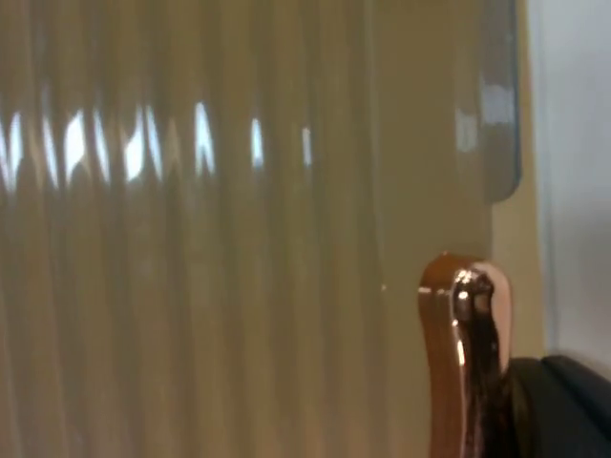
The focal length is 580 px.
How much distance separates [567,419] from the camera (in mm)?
92

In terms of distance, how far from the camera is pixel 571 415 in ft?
0.307

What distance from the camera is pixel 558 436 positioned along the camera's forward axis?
89 millimetres

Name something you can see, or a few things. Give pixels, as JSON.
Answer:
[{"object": "shiny copper lid handle", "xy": [465, 352]}, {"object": "ribbed lid", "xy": [191, 286]}]
